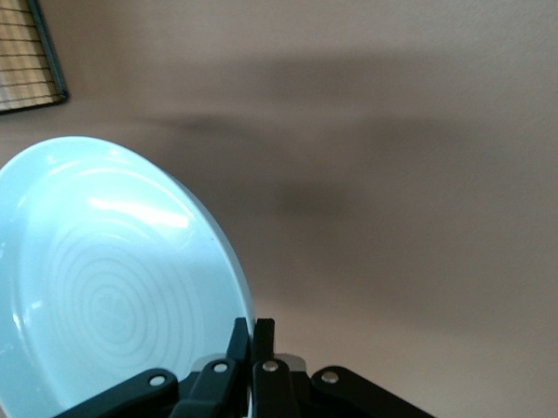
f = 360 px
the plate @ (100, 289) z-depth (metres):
0.185
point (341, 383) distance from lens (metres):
0.106
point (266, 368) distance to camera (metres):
0.116
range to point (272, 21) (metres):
0.277
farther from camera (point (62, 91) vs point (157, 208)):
point (62, 91)
